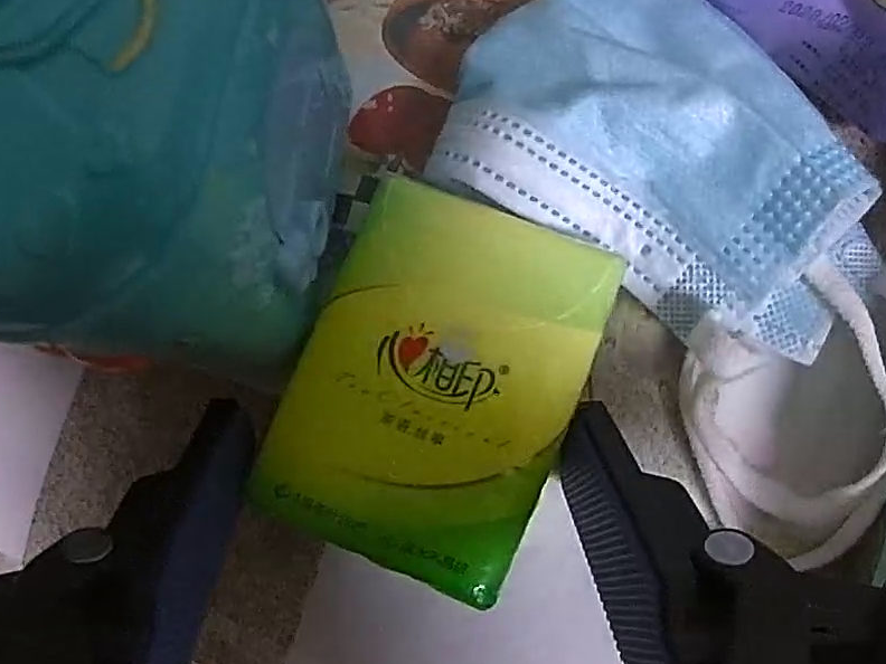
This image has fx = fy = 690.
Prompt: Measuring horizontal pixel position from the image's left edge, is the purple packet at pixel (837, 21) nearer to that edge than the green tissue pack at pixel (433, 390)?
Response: no

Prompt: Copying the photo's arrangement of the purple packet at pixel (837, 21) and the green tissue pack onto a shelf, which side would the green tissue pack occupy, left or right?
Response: left

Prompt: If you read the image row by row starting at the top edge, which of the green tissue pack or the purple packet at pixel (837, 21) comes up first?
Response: the purple packet

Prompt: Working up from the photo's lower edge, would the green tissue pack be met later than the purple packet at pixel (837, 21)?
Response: no

